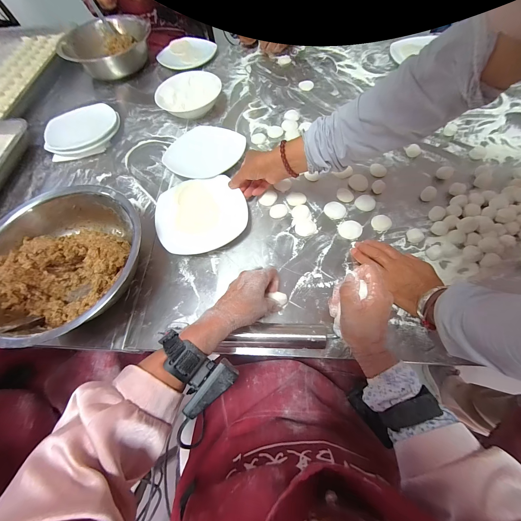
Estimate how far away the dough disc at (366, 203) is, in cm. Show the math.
Opposite edges: (354, 202), (376, 202)
Real size ~ 4.5 cm
Size in the image = 376 - 354 = 22 px
Focal length ~ 230 px
Distance from the camera = focal length * real size / size in the image = 230 * 4.5 / 22 = 47.0 cm
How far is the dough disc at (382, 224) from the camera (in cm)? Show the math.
Opposite edges: (370, 223), (392, 223)
Real size ~ 4.2 cm
Size in the image = 392 - 370 = 22 px
Distance from the camera = focal length * real size / size in the image = 230 * 4.2 / 22 = 43.9 cm
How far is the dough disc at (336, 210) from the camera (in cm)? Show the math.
Opposite edges: (323, 210), (346, 210)
Real size ~ 4.8 cm
Size in the image = 346 - 323 = 23 px
Distance from the camera = focal length * real size / size in the image = 230 * 4.8 / 23 = 48.0 cm
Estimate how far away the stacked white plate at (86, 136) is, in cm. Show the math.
Opposite edges: (43, 144), (120, 122)
Real size ~ 21.3 cm
Size in the image = sqrt((120 - 43)**2 + (144 - 122)**2) = 80 px
Distance from the camera = focal length * real size / size in the image = 230 * 21.3 / 80 = 61.2 cm
